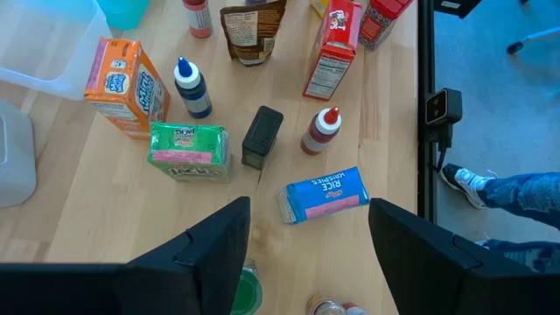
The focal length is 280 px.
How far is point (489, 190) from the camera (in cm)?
107.6
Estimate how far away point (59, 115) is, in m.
0.382
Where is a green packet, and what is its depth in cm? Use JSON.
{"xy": [189, 147], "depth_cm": 26.6}
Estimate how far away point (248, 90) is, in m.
0.425
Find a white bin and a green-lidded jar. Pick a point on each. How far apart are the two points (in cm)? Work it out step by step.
White bin: pixel (18, 178), depth ≈ 32.4 cm
Green-lidded jar: pixel (248, 301), depth ≈ 25.3 cm
Gap in the image plane ≈ 29.4 cm
Depth gap = 32.4 - 25.3 = 7.1 cm
Straight-line distance = √(gap in the image plane² + depth gap²) = √(29.4² + 7.1²) = 30.2 cm
